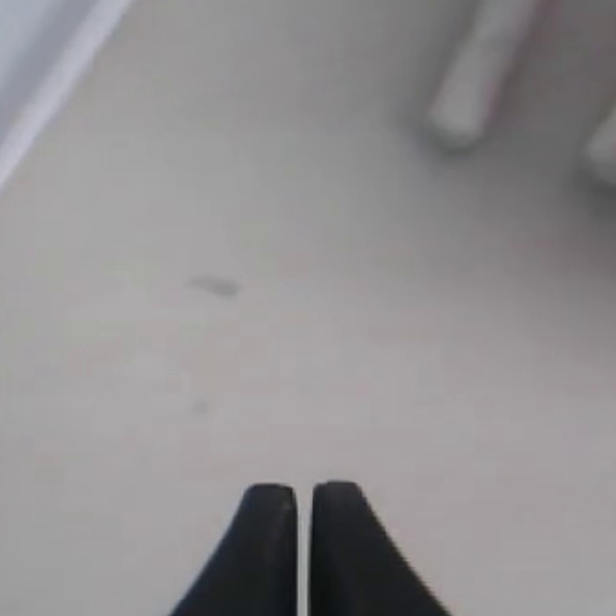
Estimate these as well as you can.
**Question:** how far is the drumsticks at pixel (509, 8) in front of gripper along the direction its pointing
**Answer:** roughly 0.131 meters

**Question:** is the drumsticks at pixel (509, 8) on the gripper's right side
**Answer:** yes

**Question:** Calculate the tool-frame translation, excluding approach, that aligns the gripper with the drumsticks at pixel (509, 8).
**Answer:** right: 0.052 meters, up: 0.064 meters

